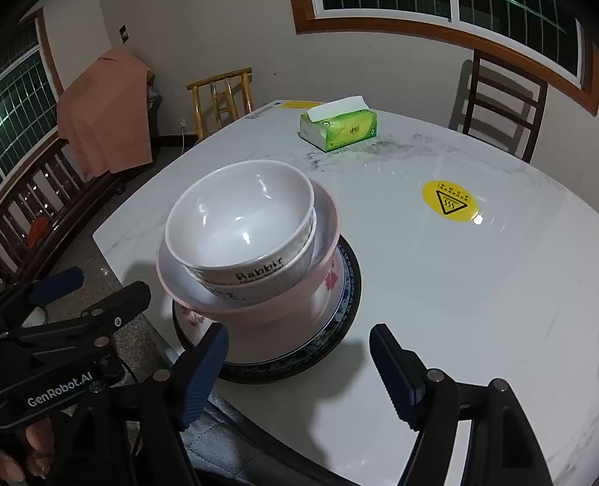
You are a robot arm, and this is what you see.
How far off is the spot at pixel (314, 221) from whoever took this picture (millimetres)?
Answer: 169 millimetres
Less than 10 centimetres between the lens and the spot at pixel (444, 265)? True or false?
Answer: False
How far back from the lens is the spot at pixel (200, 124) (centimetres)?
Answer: 127.1 centimetres
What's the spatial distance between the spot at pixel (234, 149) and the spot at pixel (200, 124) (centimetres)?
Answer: 101.9 centimetres
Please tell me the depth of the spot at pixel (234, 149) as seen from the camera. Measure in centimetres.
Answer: 51.4 centimetres
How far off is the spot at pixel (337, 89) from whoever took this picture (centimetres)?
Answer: 108.1 centimetres
